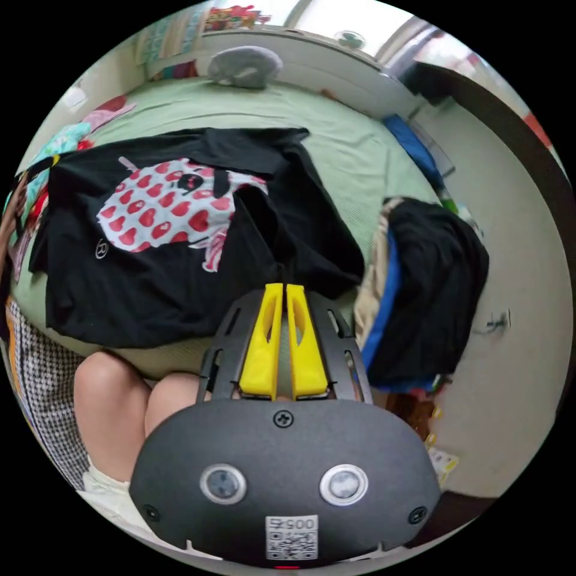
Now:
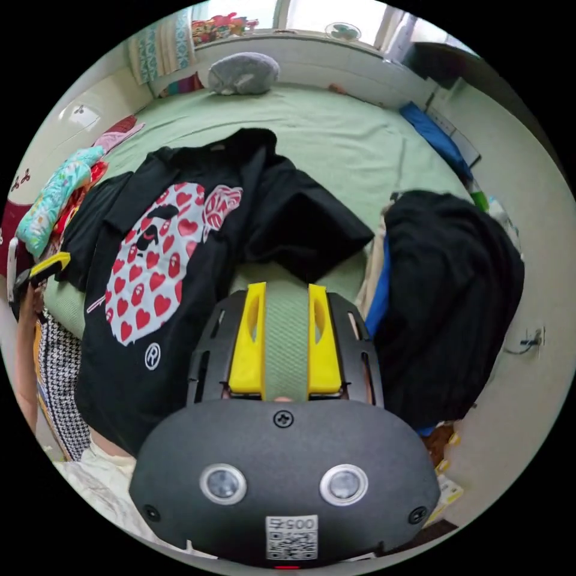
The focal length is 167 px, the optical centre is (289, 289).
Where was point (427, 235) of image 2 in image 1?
[424, 232]
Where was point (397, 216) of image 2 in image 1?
[401, 217]
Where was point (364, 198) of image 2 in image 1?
[362, 200]
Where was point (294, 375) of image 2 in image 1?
hidden
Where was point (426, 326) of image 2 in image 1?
[433, 290]
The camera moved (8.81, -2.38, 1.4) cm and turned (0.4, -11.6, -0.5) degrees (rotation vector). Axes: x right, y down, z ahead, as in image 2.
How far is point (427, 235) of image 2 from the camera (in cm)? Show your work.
Same point in image 1: (424, 232)
Lens distortion: too large to triangulate
Depth by eye ≈ 12.6 cm
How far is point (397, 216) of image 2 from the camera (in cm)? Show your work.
Same point in image 1: (401, 217)
Lens distortion: too large to triangulate
Depth by eye ≈ 16.1 cm
